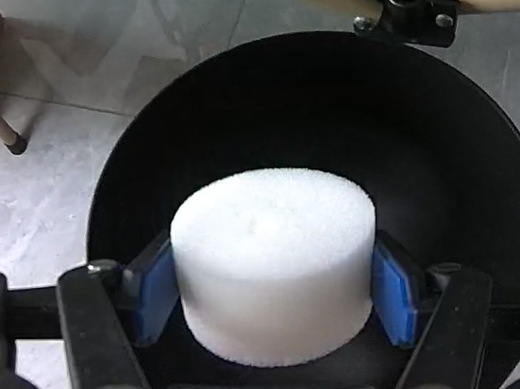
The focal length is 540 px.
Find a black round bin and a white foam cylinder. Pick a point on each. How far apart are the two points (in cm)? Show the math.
Black round bin: at (324, 145), depth ≈ 33.7 cm
White foam cylinder: at (274, 245), depth ≈ 11.8 cm
Offset across the image ≈ 3.2 cm
Depth offset = 33.7 - 11.8 = 21.9 cm
Straight-line distance = √(offset across the image² + depth offset²) = √(3.2² + 21.9²) = 22.1 cm
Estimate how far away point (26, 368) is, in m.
0.459
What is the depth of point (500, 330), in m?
0.085
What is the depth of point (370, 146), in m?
0.336
